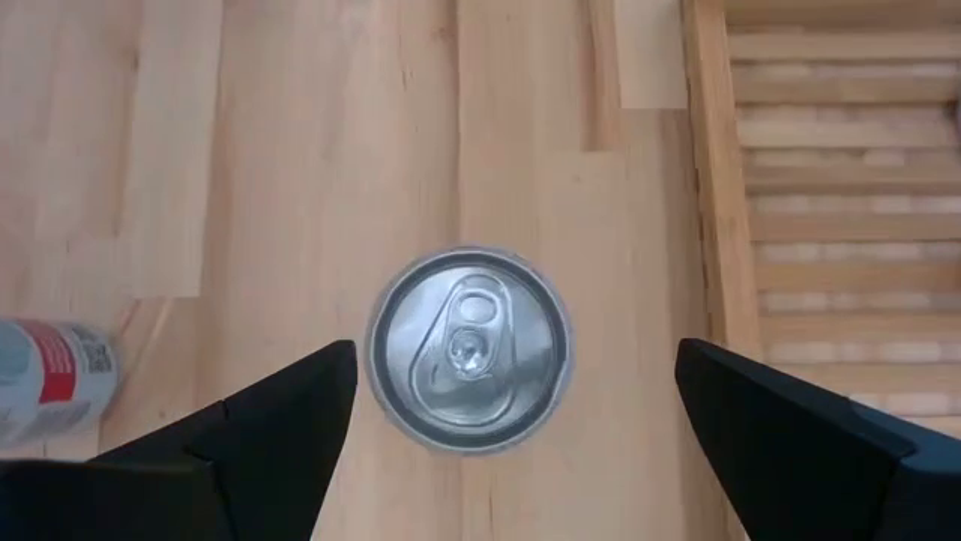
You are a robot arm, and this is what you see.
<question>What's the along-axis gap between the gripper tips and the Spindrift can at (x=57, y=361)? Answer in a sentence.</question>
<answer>The gripper's remaining advance to be level with the Spindrift can at (x=57, y=361) is 0.090 meters.</answer>
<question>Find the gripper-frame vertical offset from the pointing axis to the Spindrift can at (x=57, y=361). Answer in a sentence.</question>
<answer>The gripper's vertical error to the Spindrift can at (x=57, y=361), expressed in its own frame, is 0.055 meters down.</answer>
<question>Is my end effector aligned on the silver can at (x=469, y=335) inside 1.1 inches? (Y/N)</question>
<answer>Y.</answer>
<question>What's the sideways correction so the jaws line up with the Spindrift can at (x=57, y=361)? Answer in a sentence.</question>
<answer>The lateral offset of the Spindrift can at (x=57, y=361) from the gripper fingertips is 0.195 meters left.</answer>
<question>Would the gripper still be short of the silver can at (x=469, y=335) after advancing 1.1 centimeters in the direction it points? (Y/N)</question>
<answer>Y.</answer>
